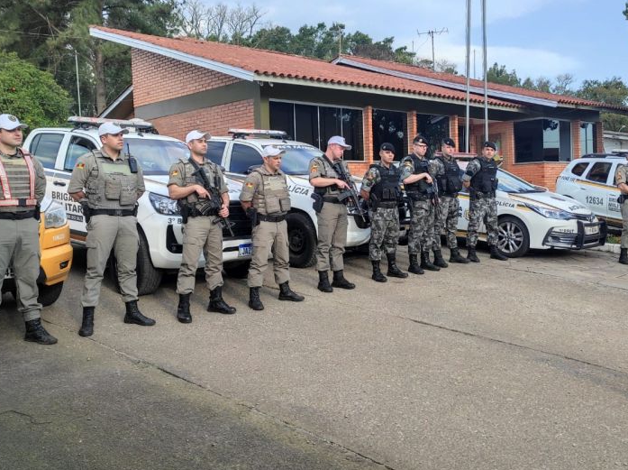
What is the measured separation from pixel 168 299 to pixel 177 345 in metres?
1.54

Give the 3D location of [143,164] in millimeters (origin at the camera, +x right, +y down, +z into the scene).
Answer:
(-1972, -821, 7147)

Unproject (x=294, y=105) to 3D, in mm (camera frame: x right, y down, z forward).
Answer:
(-457, -3004, 14140)

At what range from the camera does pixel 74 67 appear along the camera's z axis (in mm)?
27390

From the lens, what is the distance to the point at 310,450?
3.43 meters

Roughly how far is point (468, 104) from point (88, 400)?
1224 cm

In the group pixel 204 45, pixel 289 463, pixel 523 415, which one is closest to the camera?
pixel 289 463

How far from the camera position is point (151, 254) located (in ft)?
20.9

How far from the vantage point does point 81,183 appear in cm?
548

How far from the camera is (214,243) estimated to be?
6.05 meters

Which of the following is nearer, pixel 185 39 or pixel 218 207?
pixel 218 207

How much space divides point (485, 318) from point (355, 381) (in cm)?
224

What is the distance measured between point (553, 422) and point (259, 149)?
5573mm

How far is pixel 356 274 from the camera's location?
8.07 m

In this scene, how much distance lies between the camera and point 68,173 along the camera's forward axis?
7307 millimetres

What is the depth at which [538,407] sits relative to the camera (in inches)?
159

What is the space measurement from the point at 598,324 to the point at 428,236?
2.68 m

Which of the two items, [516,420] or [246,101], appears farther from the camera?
[246,101]

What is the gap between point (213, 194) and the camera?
19.5 ft

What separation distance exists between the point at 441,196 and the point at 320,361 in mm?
4418

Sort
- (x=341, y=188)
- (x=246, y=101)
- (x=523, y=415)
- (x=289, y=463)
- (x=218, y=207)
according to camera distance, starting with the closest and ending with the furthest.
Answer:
(x=289, y=463), (x=523, y=415), (x=218, y=207), (x=341, y=188), (x=246, y=101)

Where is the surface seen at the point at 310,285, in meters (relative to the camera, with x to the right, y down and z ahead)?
(-0.04, 0.60, 7.42)

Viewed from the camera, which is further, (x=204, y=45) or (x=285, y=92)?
(x=204, y=45)
